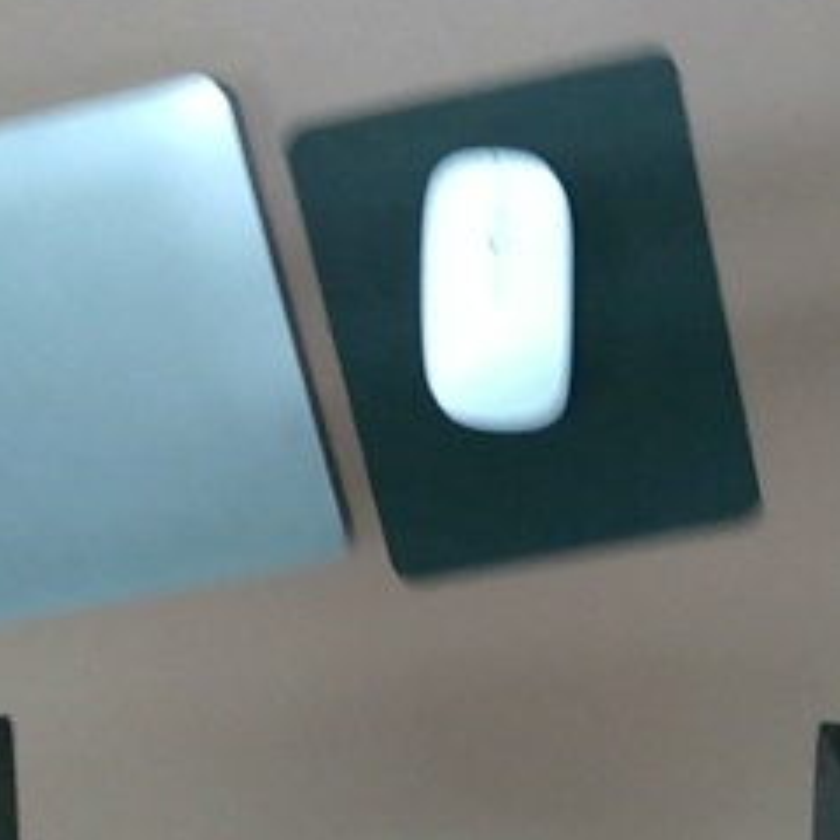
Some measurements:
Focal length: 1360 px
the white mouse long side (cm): 12
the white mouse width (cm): 6
